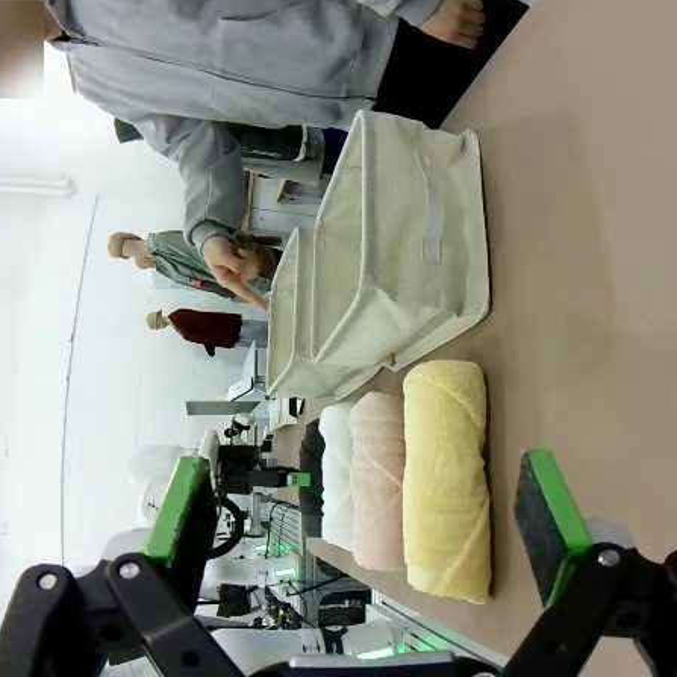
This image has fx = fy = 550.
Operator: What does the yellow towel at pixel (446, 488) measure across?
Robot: approximately 7.6 centimeters
